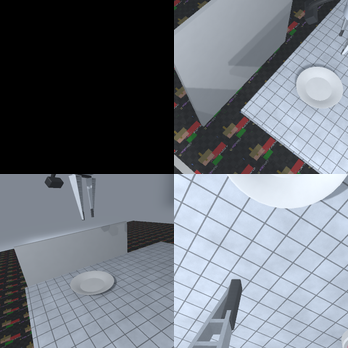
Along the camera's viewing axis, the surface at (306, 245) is 44.7 centimeters out.
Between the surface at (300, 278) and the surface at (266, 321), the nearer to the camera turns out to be the surface at (300, 278).
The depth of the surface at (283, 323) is 57.3 centimeters.
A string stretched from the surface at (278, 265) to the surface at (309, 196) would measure 14.5 centimeters.
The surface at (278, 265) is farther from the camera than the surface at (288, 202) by 9.4 centimeters.
